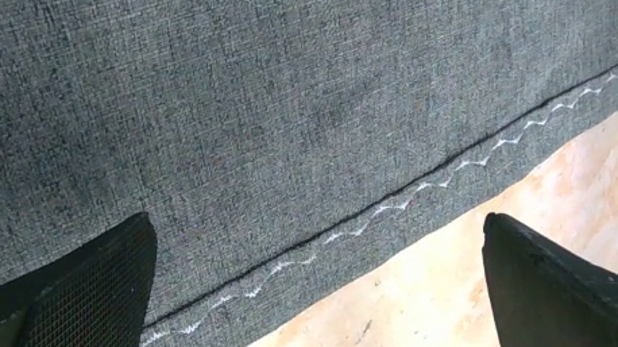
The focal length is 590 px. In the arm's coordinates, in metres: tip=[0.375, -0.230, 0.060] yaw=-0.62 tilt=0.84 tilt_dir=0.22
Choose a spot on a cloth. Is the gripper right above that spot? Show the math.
Cloth: pixel (265, 35)
Going straight down, the gripper lands at: (241, 186)
Gap right in the picture ≈ 0.009 m
Gap up in the picture ≈ 0.046 m
Picture right, in the arm's axes = (cos(yaw), sin(yaw)) = (cos(-0.62), sin(-0.62)) = (0.814, -0.581)
Picture up, in the arm's axes = (-sin(yaw), cos(yaw)) = (0.581, 0.814)
Move = gap right × picture right + gap up × picture up = 0.009 × (0.814, -0.581) + 0.046 × (0.581, 0.814) = (0.034, 0.032) m
New position = tip + move = (0.375, -0.230) + (0.034, 0.032) = (0.409, -0.198) m
Length of the move = √(0.034² + 0.032²) = 0.047 m
Lined up (within 0.02 m)? 0.047 ≥ 0.02, so no
